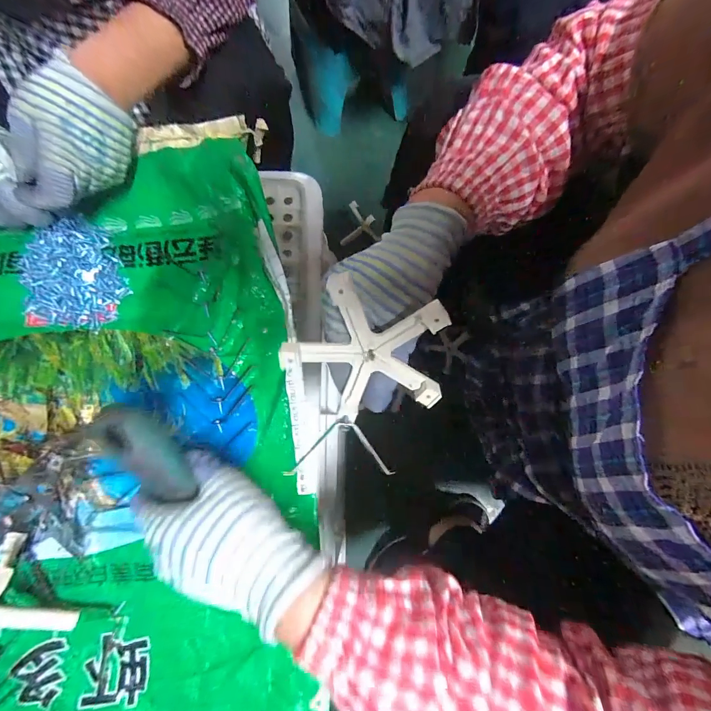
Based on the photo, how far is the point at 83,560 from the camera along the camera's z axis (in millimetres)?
346

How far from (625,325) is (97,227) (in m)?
0.504

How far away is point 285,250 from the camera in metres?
0.399

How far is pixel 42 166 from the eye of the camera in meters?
0.297

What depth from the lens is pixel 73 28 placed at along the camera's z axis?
0.493 m

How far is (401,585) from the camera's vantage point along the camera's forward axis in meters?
0.235

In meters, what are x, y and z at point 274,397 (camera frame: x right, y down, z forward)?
(-0.079, 0.040, 0.360)

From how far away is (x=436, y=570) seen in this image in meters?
0.260

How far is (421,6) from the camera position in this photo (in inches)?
21.23

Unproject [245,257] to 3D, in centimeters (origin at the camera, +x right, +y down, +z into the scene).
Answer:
(-11.2, -10.1, 37.4)

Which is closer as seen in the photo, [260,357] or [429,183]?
[429,183]

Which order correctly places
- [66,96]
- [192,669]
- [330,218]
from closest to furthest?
[66,96] < [192,669] < [330,218]

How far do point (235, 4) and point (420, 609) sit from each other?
547 millimetres

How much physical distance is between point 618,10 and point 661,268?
184 millimetres

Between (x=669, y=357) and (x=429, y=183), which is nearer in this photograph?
(x=669, y=357)

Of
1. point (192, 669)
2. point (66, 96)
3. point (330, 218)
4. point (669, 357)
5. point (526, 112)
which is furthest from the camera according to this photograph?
point (330, 218)

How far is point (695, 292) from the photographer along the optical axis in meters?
0.197

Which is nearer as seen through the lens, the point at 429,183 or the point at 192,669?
the point at 429,183

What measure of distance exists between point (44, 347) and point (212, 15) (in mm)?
368

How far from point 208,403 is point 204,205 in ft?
0.677

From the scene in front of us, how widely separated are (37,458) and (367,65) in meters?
0.812

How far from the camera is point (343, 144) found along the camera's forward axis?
3.026 feet

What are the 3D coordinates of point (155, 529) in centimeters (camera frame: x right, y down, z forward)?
(-12.9, 11.2, 24.2)
